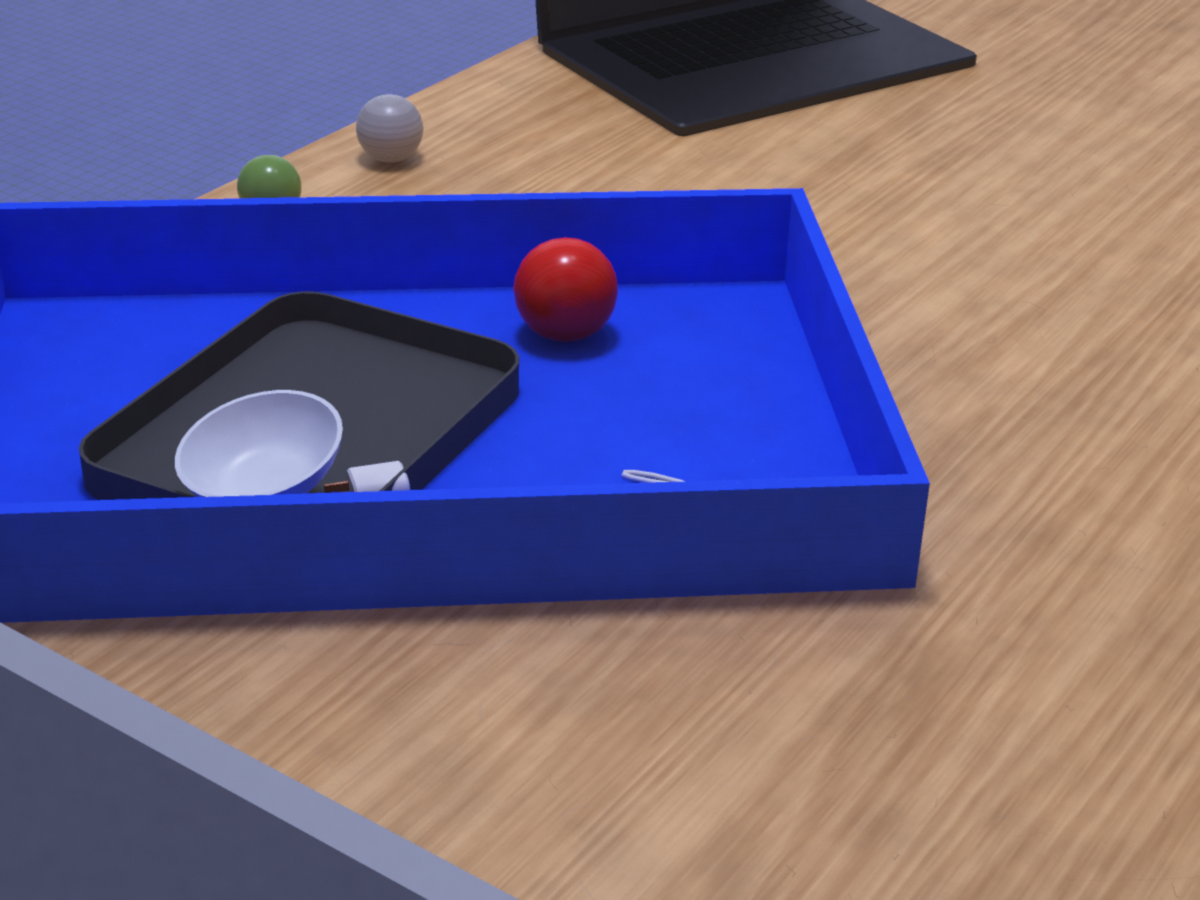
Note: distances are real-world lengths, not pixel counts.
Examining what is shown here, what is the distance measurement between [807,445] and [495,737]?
0.352 meters

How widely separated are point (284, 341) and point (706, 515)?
404 mm

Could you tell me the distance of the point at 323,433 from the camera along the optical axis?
3.964 ft

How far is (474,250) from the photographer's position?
1461mm

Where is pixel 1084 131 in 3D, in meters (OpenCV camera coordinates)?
(0.434, -0.285, 1.765)

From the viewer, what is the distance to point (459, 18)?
4.385 m

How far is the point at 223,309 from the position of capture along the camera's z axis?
1439 mm

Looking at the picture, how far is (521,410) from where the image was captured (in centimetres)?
133.0

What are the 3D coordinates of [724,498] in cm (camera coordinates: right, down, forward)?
(7.1, 2.8, 112.8)

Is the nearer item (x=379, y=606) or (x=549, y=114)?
(x=379, y=606)

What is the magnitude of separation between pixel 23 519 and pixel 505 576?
0.272m

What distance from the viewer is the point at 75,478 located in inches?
49.10

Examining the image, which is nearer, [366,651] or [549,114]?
[366,651]

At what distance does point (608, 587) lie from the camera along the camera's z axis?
115.4 cm

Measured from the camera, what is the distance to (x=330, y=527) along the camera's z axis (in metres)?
1.112

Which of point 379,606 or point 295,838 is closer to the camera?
point 295,838

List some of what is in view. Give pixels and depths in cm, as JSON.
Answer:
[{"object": "laptop", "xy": [738, 54], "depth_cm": 186.7}]

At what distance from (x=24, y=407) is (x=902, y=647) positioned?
0.606m
